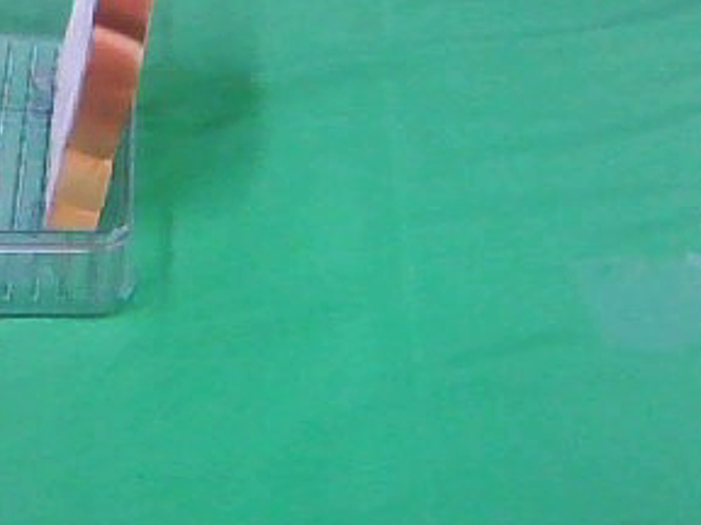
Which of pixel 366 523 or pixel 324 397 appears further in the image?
pixel 324 397

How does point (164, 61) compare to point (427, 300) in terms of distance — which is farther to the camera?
point (164, 61)

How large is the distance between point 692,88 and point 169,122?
0.792ft

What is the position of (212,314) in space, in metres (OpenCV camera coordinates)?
(-0.053, 0.020, 0.464)

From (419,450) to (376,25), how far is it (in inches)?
9.66

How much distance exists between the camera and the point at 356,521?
0.41 meters

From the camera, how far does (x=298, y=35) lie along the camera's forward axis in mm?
587

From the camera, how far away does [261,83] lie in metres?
0.56

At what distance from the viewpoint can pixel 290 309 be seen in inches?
18.52

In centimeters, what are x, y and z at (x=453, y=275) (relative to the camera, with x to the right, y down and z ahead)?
(4.1, 0.6, 49.2)

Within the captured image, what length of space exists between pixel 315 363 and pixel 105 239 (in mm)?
90

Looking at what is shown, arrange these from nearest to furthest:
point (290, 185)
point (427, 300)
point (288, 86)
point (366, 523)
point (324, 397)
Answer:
point (366, 523)
point (324, 397)
point (427, 300)
point (290, 185)
point (288, 86)

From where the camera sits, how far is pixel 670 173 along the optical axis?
547mm

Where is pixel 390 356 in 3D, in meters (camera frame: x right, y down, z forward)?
(0.015, 0.035, 0.460)

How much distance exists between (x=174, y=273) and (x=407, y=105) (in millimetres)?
147

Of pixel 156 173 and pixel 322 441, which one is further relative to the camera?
pixel 156 173

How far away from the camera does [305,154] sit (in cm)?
53.1

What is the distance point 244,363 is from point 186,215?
0.08 meters

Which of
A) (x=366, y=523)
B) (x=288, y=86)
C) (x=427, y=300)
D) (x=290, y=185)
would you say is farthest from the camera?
(x=288, y=86)

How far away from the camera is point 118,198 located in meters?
0.49

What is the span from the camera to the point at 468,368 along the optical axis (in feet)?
1.51

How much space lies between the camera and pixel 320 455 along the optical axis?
1.395 ft

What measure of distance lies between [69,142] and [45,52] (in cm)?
13.1
